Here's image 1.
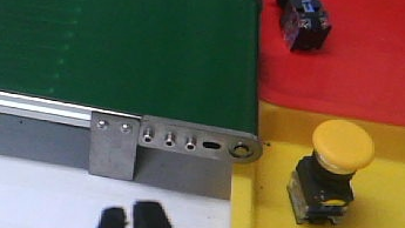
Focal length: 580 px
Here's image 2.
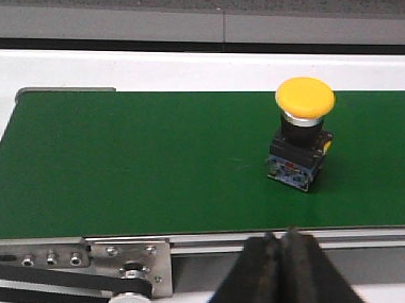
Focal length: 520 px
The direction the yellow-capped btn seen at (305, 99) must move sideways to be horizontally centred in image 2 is left.
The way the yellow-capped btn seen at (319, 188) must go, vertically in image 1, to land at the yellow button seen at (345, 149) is up.
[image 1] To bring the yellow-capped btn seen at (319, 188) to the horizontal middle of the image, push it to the left.
